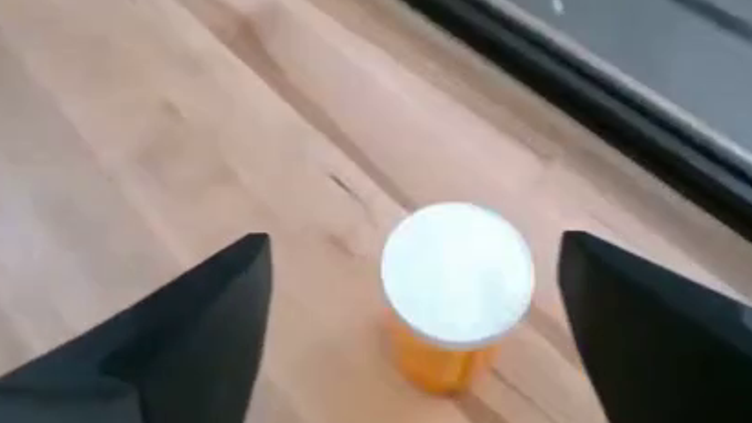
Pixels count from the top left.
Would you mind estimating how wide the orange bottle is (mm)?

42

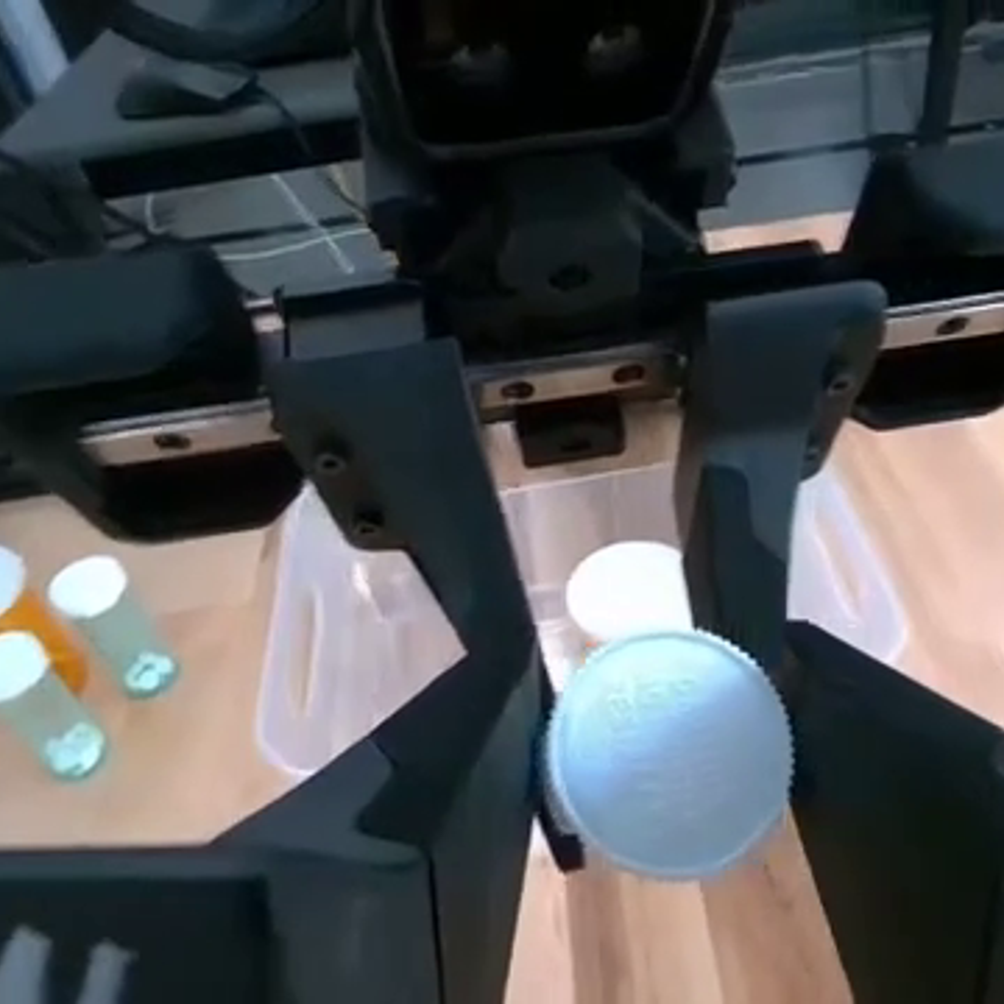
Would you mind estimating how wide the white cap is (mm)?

25

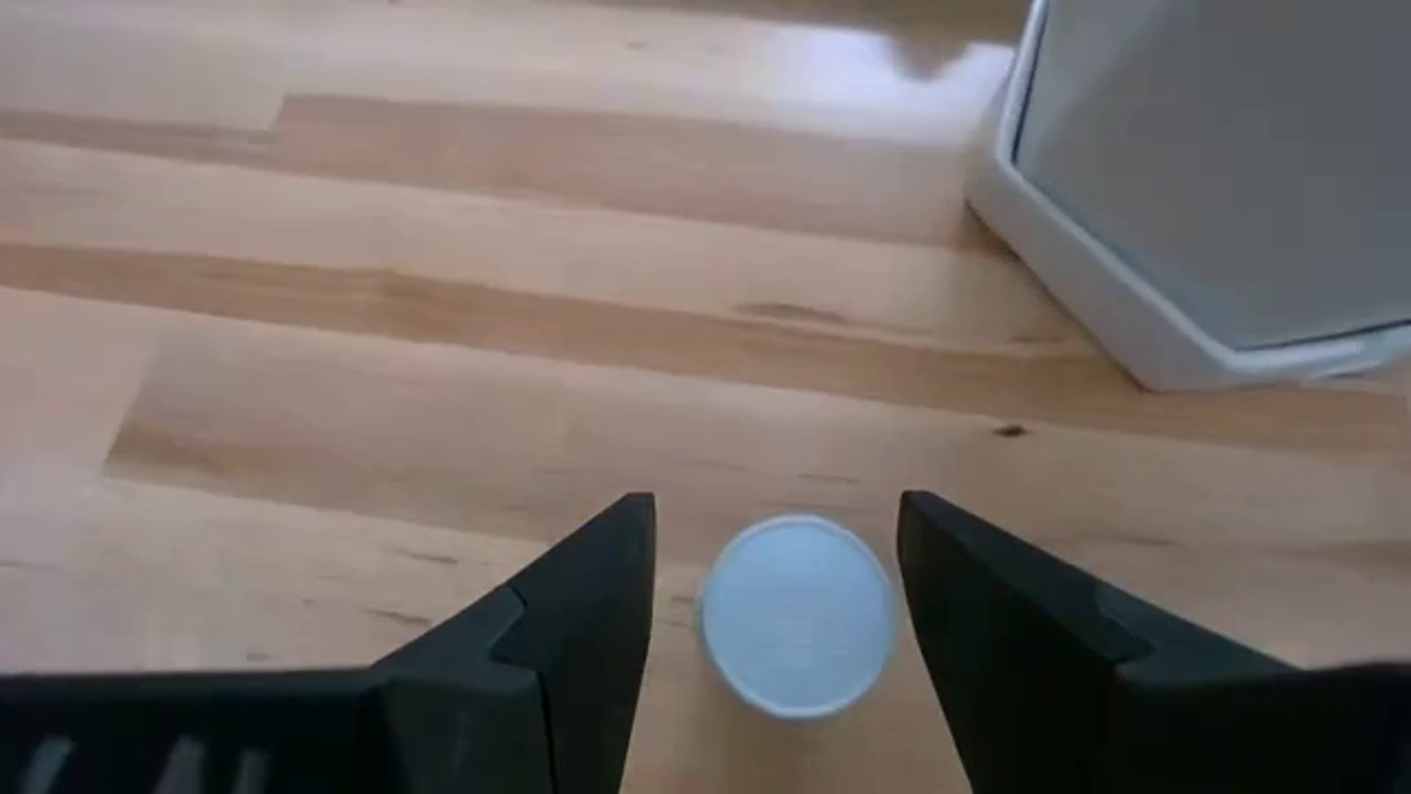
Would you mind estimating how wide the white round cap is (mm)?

26

